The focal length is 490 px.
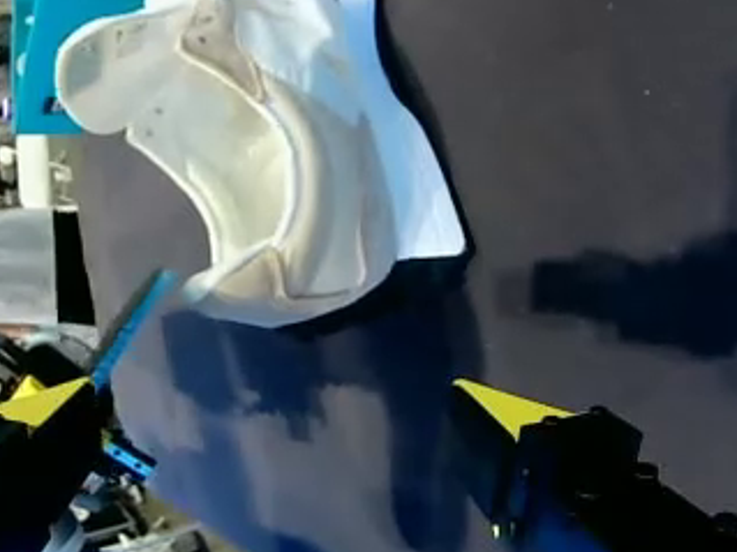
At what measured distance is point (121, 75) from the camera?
19.1 centimetres

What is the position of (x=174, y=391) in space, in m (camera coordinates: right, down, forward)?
(-0.236, 0.150, 0.562)

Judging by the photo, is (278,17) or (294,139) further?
(278,17)

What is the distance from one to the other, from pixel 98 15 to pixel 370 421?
498mm

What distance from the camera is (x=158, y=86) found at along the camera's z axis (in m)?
0.211

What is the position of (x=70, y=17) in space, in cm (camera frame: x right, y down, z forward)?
(-32.2, -28.3, 40.5)

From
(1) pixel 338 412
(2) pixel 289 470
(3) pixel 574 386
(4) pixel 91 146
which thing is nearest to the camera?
(3) pixel 574 386

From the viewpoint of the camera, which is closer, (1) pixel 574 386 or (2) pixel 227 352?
(1) pixel 574 386

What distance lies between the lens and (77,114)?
191mm

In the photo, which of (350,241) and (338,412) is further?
(338,412)

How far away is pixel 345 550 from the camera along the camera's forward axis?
13.78 inches

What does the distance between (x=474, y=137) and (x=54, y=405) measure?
198 mm

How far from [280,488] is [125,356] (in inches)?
17.74

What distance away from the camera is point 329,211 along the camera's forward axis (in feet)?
0.616

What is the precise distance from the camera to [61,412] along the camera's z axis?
0.284 ft

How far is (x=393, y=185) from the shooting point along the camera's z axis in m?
0.217

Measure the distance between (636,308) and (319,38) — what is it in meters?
0.183

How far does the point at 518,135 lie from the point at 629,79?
5.7 cm

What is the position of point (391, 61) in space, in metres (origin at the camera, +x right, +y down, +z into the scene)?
(0.015, -0.113, 0.241)

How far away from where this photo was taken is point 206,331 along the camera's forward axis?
1.499 feet

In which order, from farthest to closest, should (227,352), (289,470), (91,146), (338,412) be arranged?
(91,146) → (227,352) → (289,470) → (338,412)

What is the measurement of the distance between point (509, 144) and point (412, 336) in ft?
0.381

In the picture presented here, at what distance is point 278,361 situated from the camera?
0.371m
